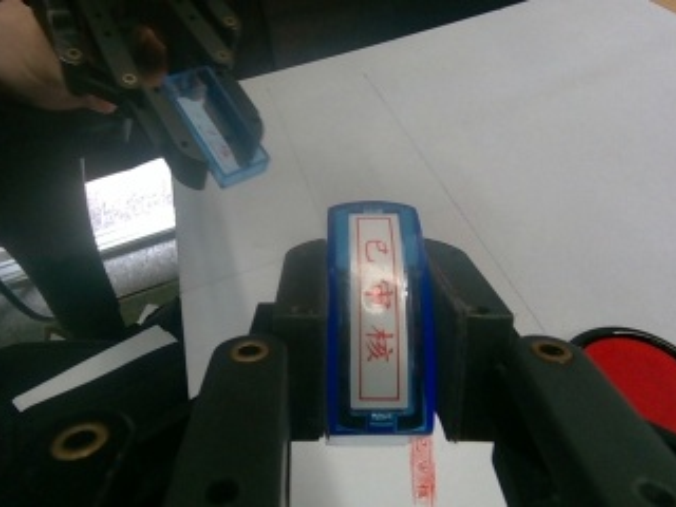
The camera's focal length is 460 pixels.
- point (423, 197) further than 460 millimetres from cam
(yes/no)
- no
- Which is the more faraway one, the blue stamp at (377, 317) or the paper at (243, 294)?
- It would be the paper.
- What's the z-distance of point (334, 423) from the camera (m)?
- Maybe 0.085 metres.
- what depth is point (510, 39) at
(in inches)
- 17.7 inches or so.
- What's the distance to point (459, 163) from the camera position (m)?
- 0.350 metres, roughly.
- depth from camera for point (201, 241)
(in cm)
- The depth is 33.7 centimetres.
